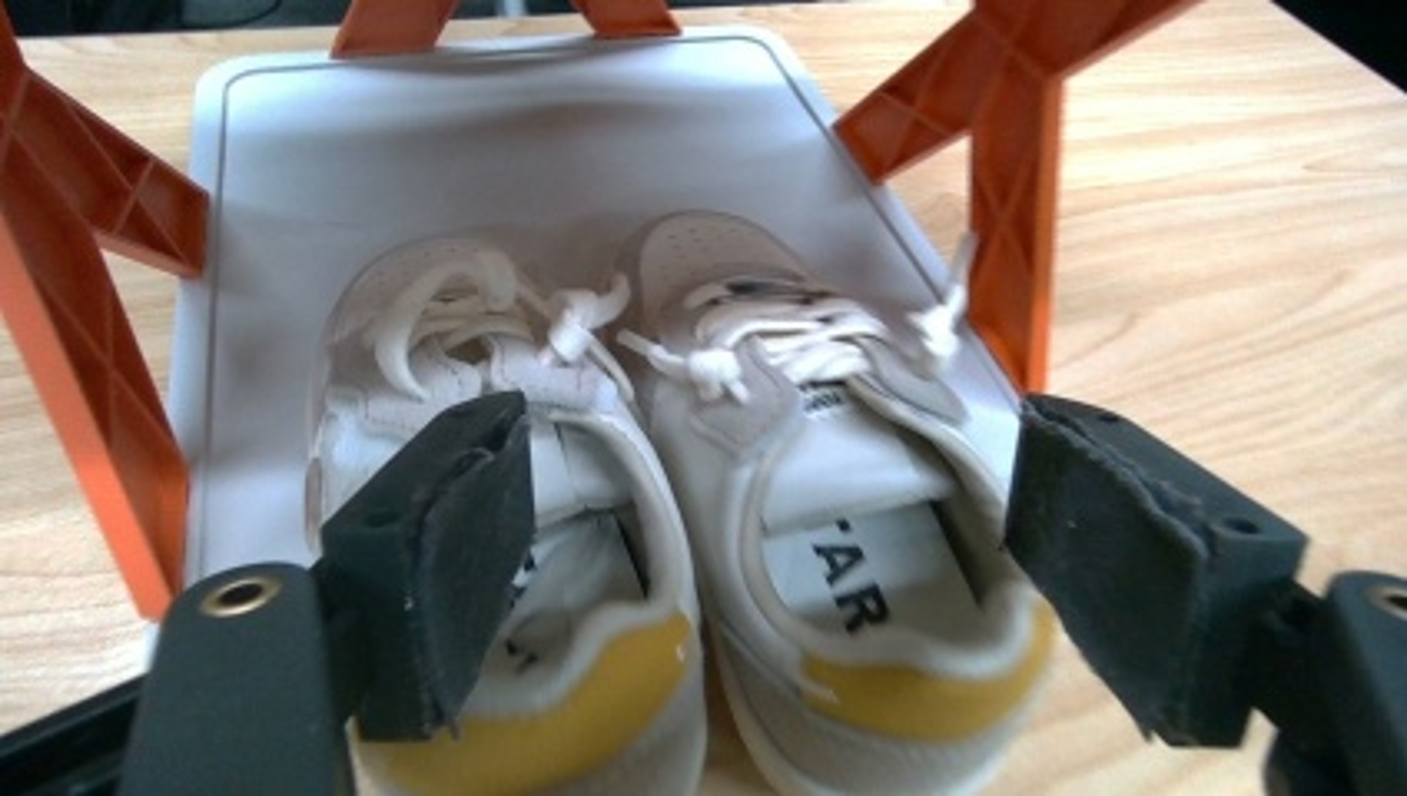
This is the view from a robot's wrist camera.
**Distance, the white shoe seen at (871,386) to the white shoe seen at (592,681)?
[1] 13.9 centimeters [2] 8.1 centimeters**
[2]

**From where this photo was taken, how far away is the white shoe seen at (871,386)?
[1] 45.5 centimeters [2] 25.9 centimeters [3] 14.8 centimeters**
[3]

